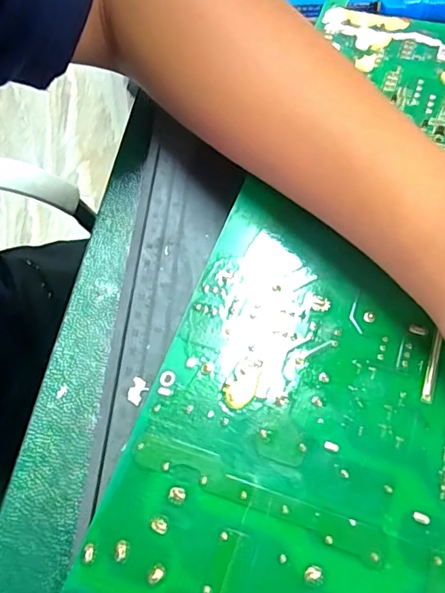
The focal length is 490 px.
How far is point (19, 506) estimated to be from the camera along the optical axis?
23.2cm

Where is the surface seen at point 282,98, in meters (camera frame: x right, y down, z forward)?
(0.025, -0.082, 0.194)

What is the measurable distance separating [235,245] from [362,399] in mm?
92

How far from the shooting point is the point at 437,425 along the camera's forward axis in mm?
182

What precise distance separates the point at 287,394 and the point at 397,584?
7.4 cm

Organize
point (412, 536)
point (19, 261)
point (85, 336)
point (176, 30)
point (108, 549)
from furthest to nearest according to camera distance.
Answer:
point (19, 261)
point (85, 336)
point (176, 30)
point (108, 549)
point (412, 536)

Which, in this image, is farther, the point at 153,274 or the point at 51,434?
the point at 153,274

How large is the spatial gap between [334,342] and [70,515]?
0.443 ft

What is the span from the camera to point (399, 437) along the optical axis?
18.4cm

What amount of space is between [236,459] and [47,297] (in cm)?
35.3

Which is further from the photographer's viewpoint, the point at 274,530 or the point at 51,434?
the point at 51,434

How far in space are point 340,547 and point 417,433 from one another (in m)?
0.049

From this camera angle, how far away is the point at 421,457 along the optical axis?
17.9 centimetres

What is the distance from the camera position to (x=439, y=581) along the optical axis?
164 mm

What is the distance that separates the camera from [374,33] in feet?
0.901

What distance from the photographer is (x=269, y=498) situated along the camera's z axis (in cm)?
18.5

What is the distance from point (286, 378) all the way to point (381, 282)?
59 millimetres

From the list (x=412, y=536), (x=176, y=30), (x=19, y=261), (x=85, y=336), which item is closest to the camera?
(x=412, y=536)

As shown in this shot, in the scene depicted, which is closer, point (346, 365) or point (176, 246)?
point (346, 365)

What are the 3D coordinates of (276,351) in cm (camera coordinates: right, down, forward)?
(2.4, 2.2, 20.6)

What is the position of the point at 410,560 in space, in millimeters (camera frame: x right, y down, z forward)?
(66, 90, 168)

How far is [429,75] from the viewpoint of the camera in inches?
10.00

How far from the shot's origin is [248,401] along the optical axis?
201 mm
